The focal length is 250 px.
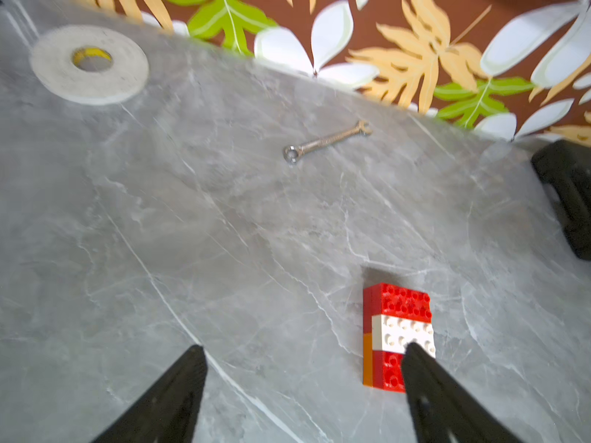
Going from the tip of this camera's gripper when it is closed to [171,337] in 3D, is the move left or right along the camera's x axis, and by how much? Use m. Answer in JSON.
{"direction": "left", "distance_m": 0.118}

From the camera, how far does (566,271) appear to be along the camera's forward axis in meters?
0.431

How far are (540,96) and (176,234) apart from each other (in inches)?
27.82

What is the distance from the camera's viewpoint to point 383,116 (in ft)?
1.499

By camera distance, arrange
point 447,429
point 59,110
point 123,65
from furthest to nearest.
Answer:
point 123,65, point 59,110, point 447,429

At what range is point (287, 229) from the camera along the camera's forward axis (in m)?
0.311

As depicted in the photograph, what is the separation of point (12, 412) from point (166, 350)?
10.2 cm

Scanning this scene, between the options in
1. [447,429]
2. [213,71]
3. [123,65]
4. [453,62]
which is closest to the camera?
[447,429]

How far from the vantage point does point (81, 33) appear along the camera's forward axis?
12.83 inches

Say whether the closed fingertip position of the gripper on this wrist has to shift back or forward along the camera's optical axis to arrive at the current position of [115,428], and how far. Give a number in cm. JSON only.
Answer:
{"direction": "back", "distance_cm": 3.4}

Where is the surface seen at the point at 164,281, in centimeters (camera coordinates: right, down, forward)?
(-13.0, 5.5, 25.2)

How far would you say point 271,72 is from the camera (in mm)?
416

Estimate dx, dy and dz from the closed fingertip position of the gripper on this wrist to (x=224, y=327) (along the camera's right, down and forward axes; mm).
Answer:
(-73, 49, 155)

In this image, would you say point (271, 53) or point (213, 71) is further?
point (271, 53)

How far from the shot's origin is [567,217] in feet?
1.637

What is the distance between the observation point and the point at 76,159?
0.275 metres

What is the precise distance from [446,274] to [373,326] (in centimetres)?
16.1

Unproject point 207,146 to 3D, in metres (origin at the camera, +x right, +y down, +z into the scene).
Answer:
(-0.113, -0.091, 0.326)

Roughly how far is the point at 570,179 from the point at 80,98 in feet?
2.680

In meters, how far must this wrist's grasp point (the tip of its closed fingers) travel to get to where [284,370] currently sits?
0.179

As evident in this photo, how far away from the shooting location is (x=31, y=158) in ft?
0.862

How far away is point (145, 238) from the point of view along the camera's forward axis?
26.3 cm

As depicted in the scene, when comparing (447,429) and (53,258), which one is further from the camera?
(53,258)

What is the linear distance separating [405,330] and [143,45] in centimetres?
49.0

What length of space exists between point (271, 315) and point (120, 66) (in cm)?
34.9

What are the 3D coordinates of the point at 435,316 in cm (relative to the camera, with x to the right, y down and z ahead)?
(18.4, 11.6, 32.1)
